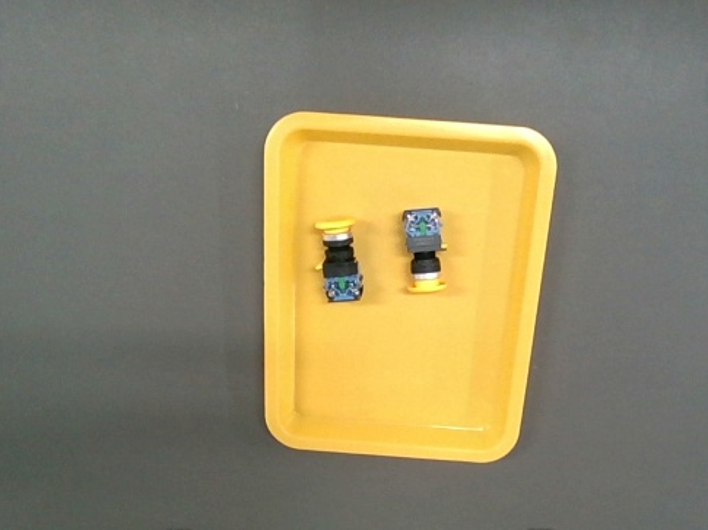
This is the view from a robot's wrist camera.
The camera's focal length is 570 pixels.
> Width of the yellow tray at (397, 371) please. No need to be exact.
about 10 inches
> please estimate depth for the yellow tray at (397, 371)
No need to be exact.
about 24 inches
